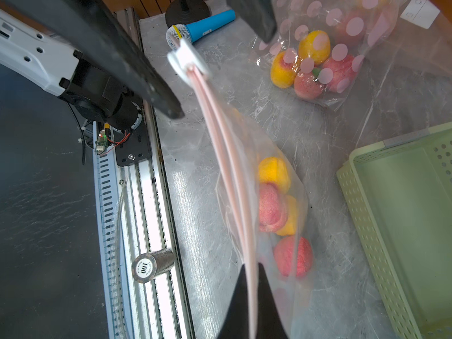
L/R offset to the empty green perforated basket at [439, 223] from the tips (inches)? A rough figure will do.
=> 14in right.
What is the remaining forward travel for the fingers to reach the empty green perforated basket at [439, 223] (inches)? A rough figure will do.
=> Around 8in.
